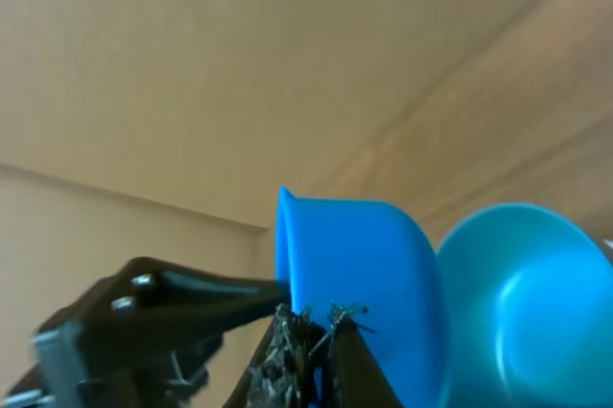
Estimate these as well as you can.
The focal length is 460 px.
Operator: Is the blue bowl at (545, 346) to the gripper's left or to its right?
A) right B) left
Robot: A)
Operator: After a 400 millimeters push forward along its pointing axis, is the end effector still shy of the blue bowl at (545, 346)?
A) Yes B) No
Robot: B)
